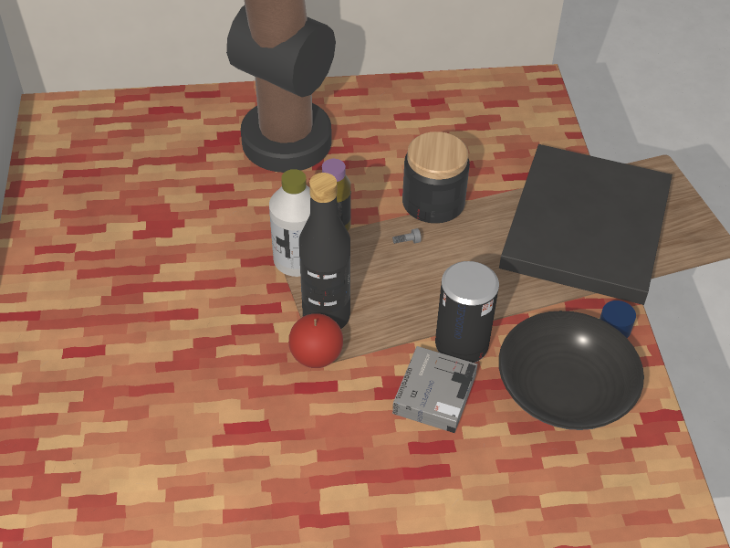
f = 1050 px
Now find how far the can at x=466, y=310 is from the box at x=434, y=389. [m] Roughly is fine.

0.1 m

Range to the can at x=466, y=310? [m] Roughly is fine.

1.2 m

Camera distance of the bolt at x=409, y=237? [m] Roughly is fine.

1.4 m

